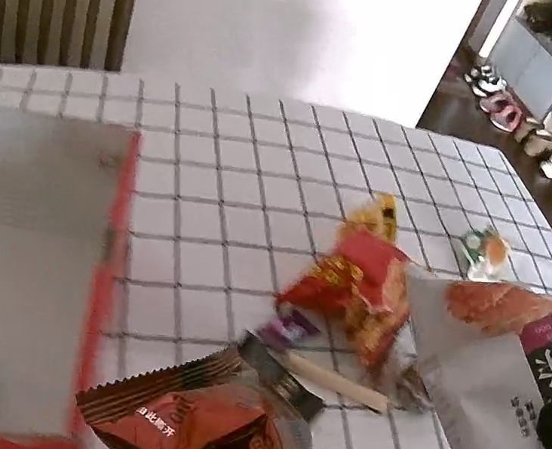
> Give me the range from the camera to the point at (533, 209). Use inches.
Approx. 24.9 in.
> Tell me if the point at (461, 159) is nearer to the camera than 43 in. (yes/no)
Yes.
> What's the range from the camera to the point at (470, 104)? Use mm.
Approx. 2597 mm.
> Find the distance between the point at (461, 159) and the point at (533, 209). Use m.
Approx. 0.106 m.
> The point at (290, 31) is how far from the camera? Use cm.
Approx. 121.7 cm.
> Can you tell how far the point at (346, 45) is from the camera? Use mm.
Approx. 1265 mm.
